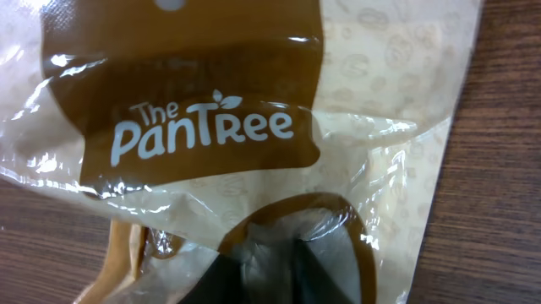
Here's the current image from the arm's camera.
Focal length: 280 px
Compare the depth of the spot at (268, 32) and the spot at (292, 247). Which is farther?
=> The spot at (268, 32)
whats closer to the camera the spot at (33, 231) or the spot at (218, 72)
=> The spot at (218, 72)
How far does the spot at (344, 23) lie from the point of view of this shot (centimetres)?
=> 10.7 cm
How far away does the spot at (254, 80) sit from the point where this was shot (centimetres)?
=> 11.7 cm
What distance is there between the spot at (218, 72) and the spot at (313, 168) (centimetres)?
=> 5.9 cm
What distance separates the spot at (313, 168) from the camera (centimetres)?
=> 10.3 cm
